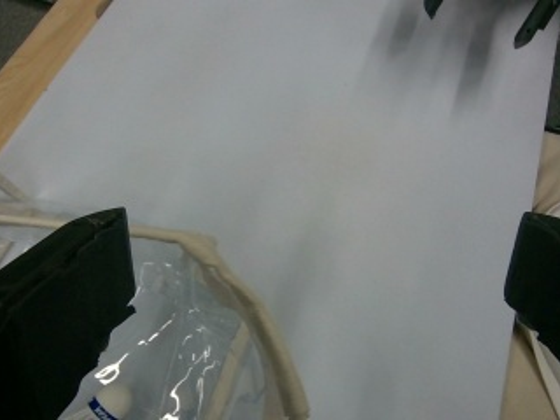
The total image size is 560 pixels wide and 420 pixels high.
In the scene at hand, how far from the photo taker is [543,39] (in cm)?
39.7

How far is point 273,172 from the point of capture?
1.171ft

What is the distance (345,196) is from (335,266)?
0.214 feet

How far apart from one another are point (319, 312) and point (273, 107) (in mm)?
207

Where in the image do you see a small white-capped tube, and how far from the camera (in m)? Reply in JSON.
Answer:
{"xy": [105, 399], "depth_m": 0.289}

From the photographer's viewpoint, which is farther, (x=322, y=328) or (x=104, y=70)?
(x=104, y=70)

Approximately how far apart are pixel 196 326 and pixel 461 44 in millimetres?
386

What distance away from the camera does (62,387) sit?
67 millimetres

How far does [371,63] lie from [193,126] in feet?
0.647

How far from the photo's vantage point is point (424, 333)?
29.2 centimetres

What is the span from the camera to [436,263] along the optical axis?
0.313 metres

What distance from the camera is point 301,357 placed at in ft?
0.959

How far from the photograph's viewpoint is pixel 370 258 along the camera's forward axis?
31.8 cm

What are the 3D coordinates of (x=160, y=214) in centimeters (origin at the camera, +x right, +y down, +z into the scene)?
(-11.0, 0.4, 35.1)

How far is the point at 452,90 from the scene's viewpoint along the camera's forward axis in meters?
0.378

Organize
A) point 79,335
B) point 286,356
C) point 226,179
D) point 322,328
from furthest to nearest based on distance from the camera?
point 226,179
point 322,328
point 286,356
point 79,335

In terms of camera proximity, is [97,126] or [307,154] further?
[97,126]

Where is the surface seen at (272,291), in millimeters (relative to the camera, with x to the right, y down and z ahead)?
(-7, 67, 314)
